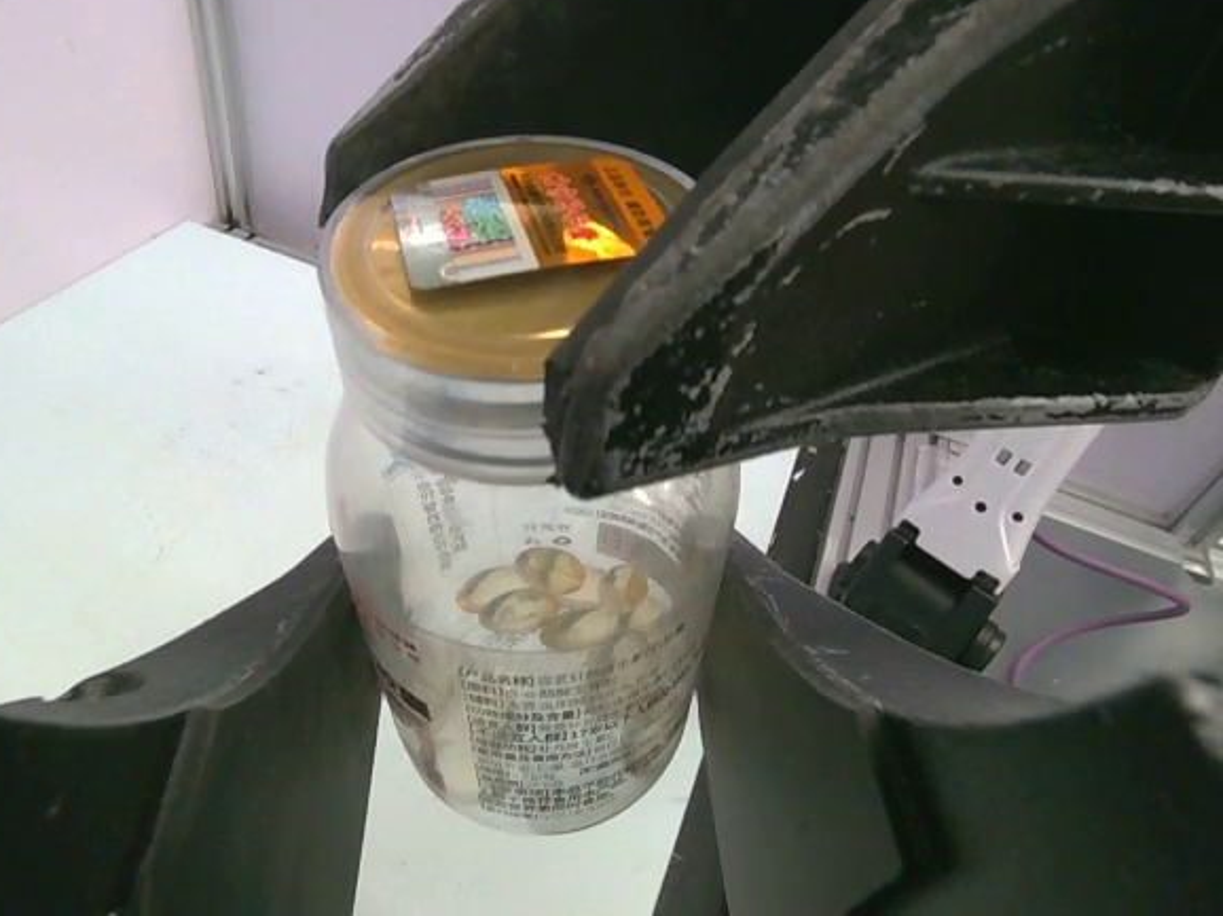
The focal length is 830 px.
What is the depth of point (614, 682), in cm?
10.5
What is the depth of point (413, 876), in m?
0.450
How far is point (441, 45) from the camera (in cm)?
9.9
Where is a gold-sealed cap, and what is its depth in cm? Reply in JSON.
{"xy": [496, 328], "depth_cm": 7.8}
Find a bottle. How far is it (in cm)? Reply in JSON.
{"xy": [538, 618], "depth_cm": 9.8}
